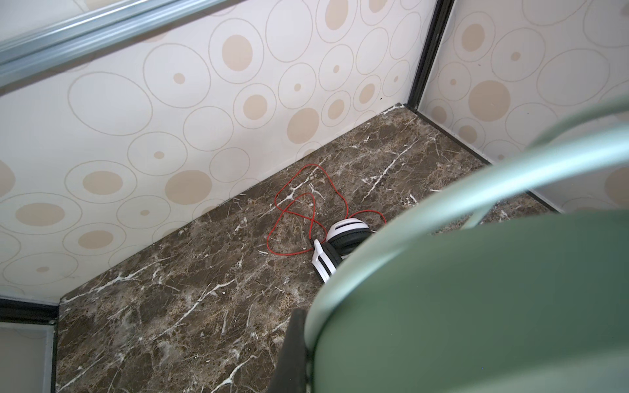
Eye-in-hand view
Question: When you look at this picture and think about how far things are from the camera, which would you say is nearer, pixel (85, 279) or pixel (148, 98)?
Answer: Pixel (148, 98).

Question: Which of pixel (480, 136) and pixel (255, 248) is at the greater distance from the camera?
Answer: Pixel (480, 136).

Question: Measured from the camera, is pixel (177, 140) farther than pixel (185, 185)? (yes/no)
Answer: No.

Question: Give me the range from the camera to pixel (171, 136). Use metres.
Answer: Approximately 0.445m.

